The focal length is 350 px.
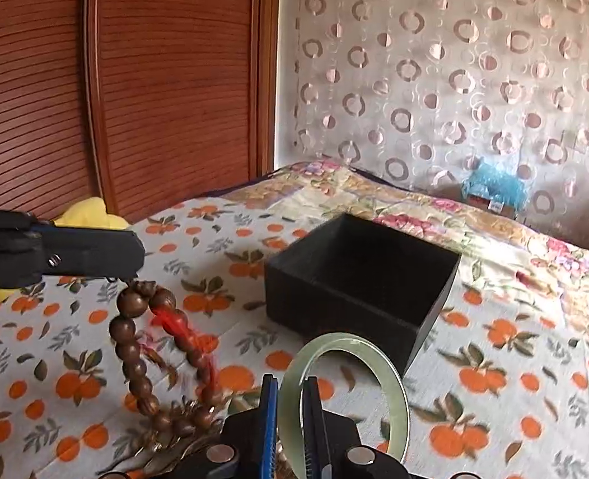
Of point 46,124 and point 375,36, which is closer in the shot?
point 46,124

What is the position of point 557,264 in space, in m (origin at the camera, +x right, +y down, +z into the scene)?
(0.961, 0.040, 0.993)

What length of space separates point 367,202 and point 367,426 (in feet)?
3.847

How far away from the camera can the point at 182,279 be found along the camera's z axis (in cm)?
33.8

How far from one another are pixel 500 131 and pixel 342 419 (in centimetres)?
209.5

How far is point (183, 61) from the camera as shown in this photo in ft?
3.219

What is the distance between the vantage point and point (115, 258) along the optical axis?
0.422 feet

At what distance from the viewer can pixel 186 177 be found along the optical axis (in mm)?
1151

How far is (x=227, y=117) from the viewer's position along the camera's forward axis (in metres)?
1.243

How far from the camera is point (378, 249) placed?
33.3cm

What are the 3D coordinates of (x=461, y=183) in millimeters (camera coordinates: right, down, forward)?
(1003, -375, 1918)

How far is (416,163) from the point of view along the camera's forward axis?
6.616 ft

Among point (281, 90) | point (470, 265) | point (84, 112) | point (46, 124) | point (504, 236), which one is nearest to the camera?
point (46, 124)

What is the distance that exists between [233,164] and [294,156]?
1134 millimetres

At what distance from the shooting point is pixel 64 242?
0.112 metres

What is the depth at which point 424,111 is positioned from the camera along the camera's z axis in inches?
73.18

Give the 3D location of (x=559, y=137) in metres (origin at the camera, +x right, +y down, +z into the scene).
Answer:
(1.466, -0.657, 1.464)

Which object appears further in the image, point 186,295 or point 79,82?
point 79,82

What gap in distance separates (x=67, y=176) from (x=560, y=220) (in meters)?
2.288

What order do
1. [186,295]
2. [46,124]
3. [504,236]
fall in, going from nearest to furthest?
1. [186,295]
2. [46,124]
3. [504,236]

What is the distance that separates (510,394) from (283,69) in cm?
238.7

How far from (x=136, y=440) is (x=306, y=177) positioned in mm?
1301

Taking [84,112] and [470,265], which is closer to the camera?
[84,112]
